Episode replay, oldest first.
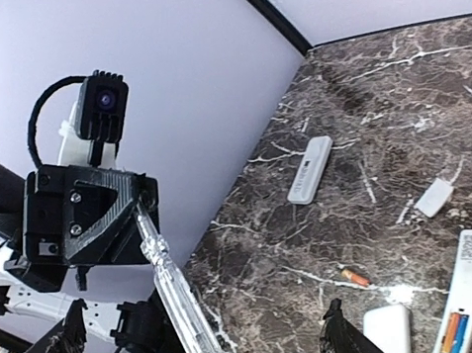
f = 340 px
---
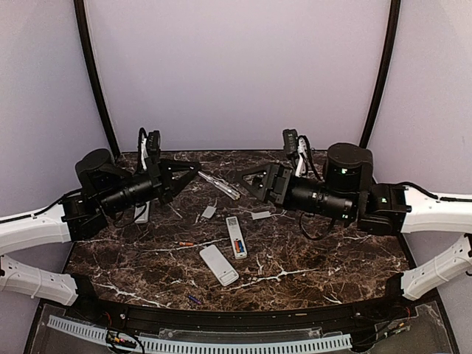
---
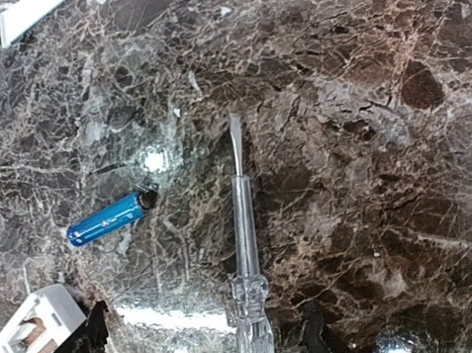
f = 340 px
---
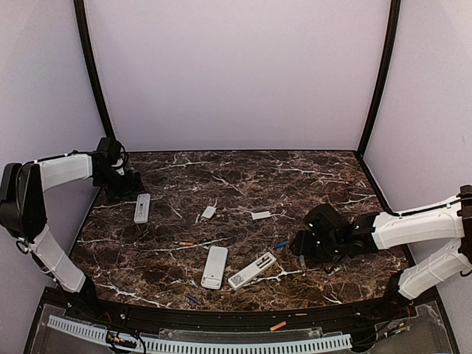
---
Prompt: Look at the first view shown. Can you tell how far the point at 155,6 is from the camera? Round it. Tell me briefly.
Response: The camera is 0.67 m from the point at 155,6.

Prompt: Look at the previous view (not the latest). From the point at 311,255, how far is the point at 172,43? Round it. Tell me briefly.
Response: My estimate is 0.10 m.

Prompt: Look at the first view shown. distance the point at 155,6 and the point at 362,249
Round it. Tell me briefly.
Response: 0.64 m

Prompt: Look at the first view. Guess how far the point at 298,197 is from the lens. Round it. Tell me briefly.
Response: Depth: 0.56 m.

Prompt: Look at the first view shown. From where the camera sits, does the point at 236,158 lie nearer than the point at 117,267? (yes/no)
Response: No.

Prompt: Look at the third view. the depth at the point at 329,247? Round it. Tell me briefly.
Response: Looks like 0.11 m.

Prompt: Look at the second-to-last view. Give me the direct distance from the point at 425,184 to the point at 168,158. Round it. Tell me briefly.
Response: About 0.10 m, straight-line.

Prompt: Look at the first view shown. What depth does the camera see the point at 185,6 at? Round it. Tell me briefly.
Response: Maybe 0.71 m.

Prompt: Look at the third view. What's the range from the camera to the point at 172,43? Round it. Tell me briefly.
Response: 0.13 m, roughly.

